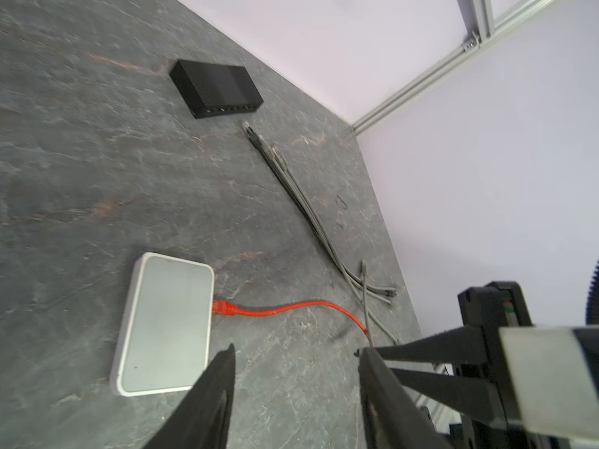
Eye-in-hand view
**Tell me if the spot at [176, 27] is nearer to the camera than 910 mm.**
yes

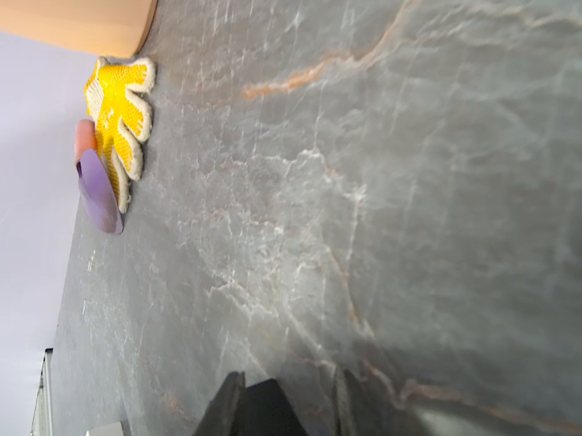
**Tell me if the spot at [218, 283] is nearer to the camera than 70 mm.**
no

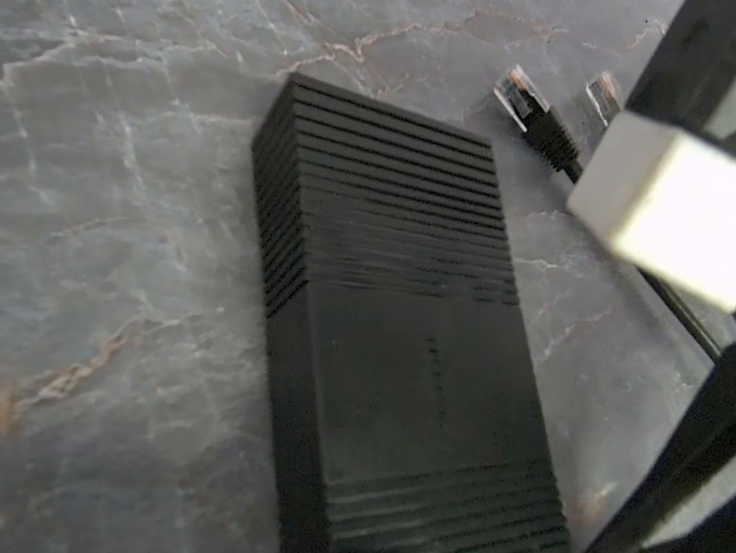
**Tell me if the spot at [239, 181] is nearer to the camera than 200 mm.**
yes

